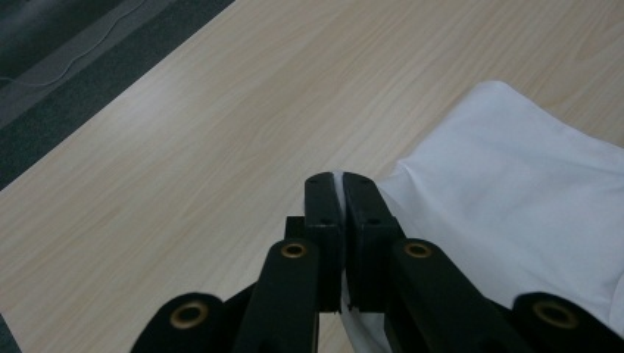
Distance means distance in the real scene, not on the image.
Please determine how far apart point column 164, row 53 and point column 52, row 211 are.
They're about 112.2 cm apart.
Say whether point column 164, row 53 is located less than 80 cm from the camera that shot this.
no
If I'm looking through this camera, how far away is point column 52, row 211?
It's 30.5 cm away.
